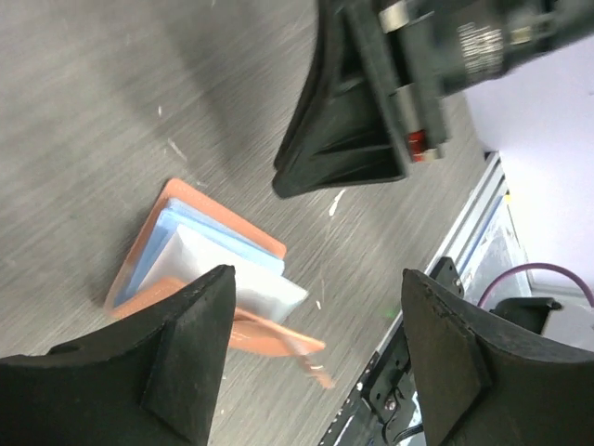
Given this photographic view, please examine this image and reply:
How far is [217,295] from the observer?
125mm

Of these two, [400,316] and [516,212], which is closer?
[400,316]

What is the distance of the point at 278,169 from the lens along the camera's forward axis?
236 millimetres

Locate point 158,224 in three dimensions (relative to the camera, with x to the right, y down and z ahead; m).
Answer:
(-0.077, 0.001, 0.229)

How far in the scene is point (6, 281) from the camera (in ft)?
0.665

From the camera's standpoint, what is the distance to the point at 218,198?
10.94 inches

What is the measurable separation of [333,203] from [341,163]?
12.7cm

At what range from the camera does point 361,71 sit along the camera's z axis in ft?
0.579

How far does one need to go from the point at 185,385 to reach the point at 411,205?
14.65 inches

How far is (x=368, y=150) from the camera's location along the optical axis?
211 millimetres

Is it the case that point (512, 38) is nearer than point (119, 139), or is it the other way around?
point (512, 38)

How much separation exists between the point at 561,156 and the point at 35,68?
0.580 m

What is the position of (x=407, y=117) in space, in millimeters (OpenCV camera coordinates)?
(54, -51, 190)

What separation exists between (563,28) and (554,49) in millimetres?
12

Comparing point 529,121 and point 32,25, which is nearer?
point 32,25

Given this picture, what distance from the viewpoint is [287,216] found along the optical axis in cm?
31.7

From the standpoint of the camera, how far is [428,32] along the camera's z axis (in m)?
0.159

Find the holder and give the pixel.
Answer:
(250, 337)
